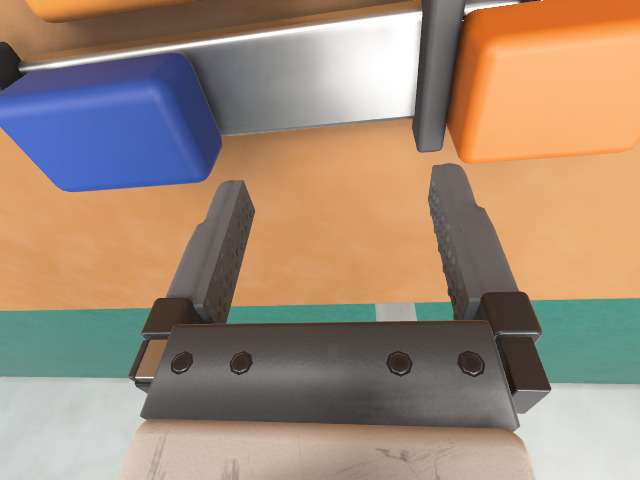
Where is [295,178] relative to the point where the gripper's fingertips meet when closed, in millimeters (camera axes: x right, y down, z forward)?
(-25, -28, 129)

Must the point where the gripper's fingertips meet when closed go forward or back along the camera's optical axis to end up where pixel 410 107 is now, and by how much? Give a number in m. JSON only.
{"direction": "forward", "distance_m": 0.054}

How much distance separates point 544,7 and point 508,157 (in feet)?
0.186

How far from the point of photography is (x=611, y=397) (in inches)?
106.00

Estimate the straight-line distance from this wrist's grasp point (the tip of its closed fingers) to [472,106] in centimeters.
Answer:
6.6

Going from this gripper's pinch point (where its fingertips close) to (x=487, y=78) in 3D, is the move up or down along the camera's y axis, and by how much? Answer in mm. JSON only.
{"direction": "up", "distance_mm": 41}

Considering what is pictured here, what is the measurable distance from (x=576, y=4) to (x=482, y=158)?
0.062 metres

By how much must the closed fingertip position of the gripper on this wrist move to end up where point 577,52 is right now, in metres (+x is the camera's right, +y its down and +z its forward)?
(0.083, -0.046, -0.012)

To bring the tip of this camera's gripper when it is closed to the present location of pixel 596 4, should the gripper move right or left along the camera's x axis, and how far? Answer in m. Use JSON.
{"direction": "right", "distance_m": 0.096}

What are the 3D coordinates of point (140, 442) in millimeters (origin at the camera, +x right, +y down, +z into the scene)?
(-32, 36, 60)

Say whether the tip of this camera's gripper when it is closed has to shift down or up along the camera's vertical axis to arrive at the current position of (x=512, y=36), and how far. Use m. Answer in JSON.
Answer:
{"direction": "up", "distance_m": 0.052}

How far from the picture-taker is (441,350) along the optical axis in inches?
2.53

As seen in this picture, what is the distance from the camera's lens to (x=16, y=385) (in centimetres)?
349.0

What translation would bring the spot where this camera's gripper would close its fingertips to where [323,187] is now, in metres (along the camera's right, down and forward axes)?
(-0.004, -0.022, 0.134)

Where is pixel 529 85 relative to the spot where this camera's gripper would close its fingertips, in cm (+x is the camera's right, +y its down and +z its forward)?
(7.3, -3.9, -0.3)

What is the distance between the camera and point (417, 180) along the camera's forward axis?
9.94 inches

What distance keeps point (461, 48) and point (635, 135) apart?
0.080 metres

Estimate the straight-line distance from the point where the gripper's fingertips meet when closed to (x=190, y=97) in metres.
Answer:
0.087

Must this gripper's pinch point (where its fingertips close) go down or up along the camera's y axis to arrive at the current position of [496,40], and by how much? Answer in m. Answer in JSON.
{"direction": "up", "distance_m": 0.051}

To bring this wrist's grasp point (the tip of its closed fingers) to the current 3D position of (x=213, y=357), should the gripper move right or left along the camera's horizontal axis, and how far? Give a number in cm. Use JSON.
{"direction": "left", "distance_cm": 2.9}
